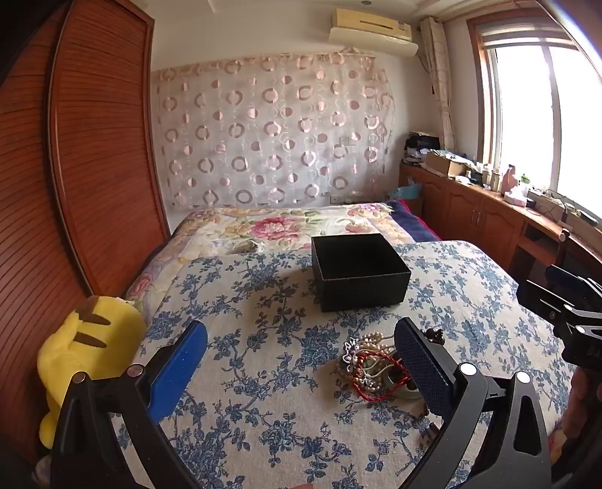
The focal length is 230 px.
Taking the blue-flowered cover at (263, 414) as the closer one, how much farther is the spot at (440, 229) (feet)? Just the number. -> 4.9
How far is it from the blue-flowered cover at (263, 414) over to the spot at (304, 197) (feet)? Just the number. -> 7.1
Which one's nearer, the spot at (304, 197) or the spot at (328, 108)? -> spot at (328, 108)
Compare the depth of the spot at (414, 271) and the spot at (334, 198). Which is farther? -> spot at (334, 198)
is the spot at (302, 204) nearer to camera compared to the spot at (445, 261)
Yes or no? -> no
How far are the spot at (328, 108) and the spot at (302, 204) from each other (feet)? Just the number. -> 3.2
